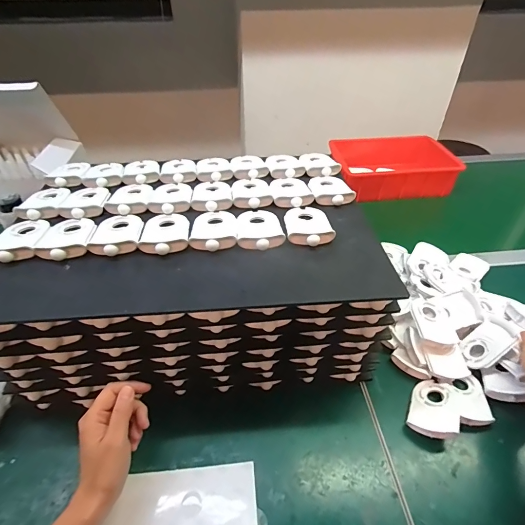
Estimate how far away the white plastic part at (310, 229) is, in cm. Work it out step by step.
Opposite edges: (286, 232), (335, 232)
True size ≈ 6.6 cm
Apparent size = 335 − 286 = 49 px
Focal length ≈ 340 px
Depth = focal length × true size / apparent size = 340 × 6.6 / 49 = 45.8 cm
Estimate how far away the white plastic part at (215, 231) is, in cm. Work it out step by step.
Opposite edges: (191, 231), (237, 231)
True size ≈ 6.0 cm
Apparent size = 237 − 191 = 46 px
Depth = focal length × true size / apparent size = 340 × 6.0 / 46 = 44.3 cm
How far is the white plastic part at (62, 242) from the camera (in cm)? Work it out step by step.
Opposite edges: (35, 246), (93, 232)
True size ≈ 7.6 cm
Apparent size = √((93 − 35)² + (246 − 232)²) = 60 px
Depth = focal length × true size / apparent size = 340 × 7.6 / 60 = 43.1 cm
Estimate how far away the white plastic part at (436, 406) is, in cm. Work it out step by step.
Opposite edges: (432, 379), (432, 438)
True size ≈ 7.9 cm
Apparent size = 438 − 379 = 59 px
Depth = focal length × true size / apparent size = 340 × 7.9 / 59 = 45.5 cm
